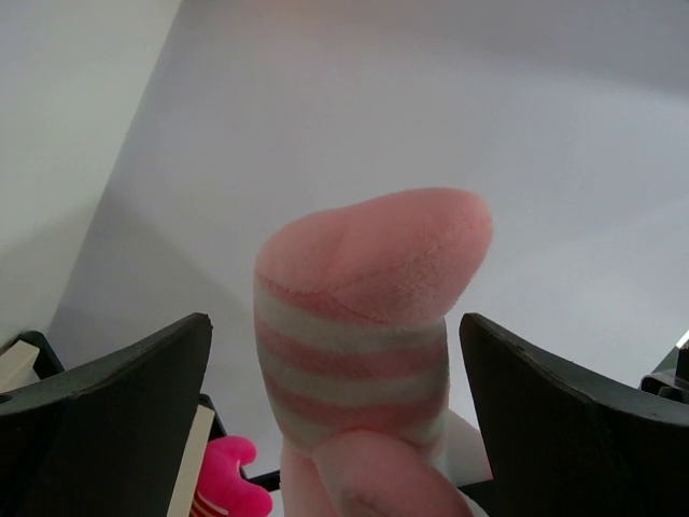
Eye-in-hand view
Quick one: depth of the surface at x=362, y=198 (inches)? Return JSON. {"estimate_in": 23.4}
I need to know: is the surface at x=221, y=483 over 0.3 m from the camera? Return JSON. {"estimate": true}
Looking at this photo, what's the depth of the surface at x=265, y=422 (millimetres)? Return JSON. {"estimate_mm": 711}
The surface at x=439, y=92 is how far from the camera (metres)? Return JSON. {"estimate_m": 0.555}
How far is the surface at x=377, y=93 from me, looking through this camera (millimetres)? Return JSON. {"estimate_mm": 546}
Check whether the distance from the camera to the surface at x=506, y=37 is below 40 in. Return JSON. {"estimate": true}
